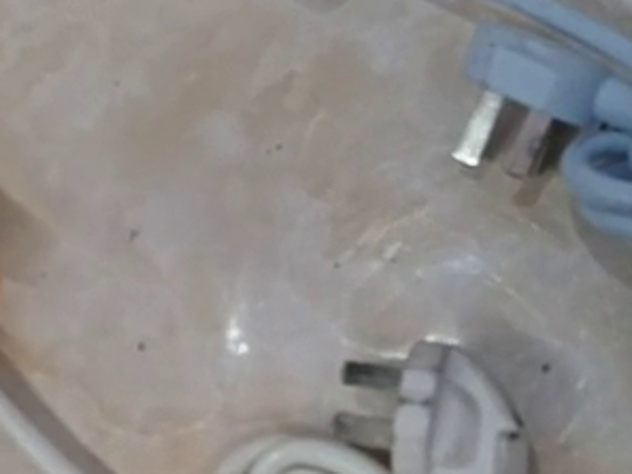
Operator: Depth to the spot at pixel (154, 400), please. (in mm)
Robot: about 288 mm
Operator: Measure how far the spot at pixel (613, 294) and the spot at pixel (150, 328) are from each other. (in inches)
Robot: about 4.8 in
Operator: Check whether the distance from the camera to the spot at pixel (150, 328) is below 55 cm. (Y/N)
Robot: Y
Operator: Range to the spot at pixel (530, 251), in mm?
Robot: about 279 mm
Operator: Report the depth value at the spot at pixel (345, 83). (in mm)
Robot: about 304 mm
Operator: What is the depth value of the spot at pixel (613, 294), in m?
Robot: about 0.271 m
